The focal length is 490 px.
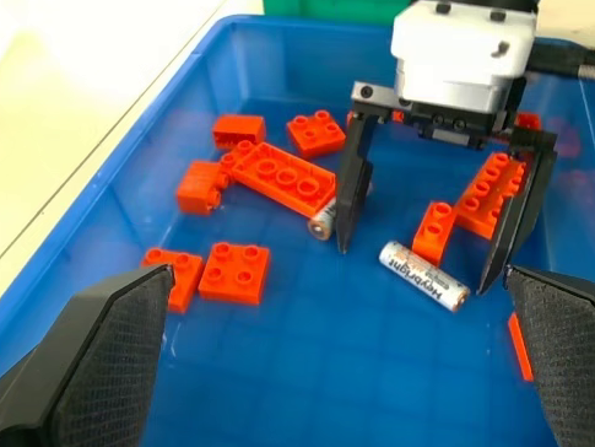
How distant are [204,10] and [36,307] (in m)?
0.380

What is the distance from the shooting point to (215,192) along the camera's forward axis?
0.906ft

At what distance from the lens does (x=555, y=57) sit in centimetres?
19.1

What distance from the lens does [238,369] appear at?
214mm

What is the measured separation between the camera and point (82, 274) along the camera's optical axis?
0.207m

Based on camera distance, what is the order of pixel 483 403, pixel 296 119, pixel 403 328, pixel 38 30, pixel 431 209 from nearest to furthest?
pixel 483 403, pixel 403 328, pixel 431 209, pixel 296 119, pixel 38 30

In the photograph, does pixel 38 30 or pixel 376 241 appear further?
pixel 38 30

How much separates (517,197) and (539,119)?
10.6 centimetres

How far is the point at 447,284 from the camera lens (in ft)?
0.741

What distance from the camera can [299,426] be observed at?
195 mm

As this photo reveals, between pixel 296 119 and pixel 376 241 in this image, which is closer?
pixel 376 241

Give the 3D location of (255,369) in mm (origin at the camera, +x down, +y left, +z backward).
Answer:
(65, 19, -213)

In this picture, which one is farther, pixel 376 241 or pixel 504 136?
pixel 376 241

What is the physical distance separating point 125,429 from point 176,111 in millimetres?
222

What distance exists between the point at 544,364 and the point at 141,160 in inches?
8.08

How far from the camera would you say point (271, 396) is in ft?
0.671

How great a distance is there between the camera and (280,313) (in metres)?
0.232

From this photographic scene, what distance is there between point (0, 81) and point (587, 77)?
426mm

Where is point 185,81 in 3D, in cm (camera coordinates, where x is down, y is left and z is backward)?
(-8.1, 6.4, -28.0)

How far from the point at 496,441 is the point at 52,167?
0.305 metres

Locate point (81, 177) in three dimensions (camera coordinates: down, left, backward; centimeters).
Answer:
(-3.0, 14.0, -31.2)

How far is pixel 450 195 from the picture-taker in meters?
0.279

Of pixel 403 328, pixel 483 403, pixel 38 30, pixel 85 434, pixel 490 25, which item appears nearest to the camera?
pixel 85 434
